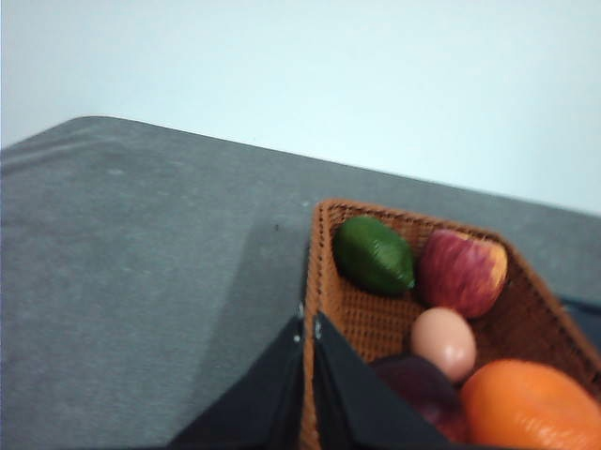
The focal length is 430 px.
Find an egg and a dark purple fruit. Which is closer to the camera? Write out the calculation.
Egg: pixel (444, 342), depth ≈ 28.9 cm
Dark purple fruit: pixel (423, 390), depth ≈ 21.3 cm
Compare the depths: 21.3 < 28.9
Closer to the camera: dark purple fruit
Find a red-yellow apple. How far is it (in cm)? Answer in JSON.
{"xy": [462, 272], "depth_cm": 34.4}
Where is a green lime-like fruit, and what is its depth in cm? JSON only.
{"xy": [375, 254], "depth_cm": 36.4}
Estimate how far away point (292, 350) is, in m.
0.102
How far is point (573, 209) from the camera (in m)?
0.769
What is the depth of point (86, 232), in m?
0.402
